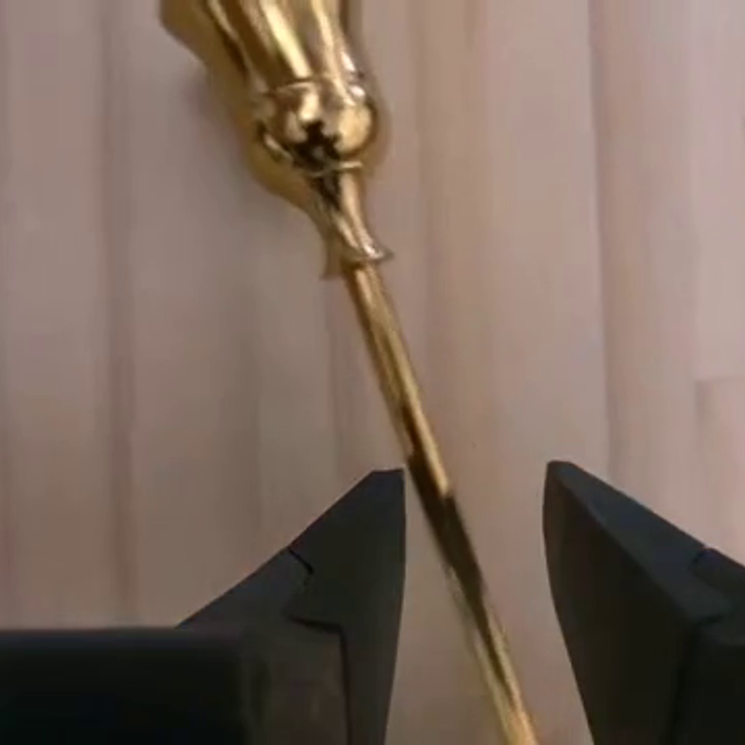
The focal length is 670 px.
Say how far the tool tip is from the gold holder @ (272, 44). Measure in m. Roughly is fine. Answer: About 0.07 m.
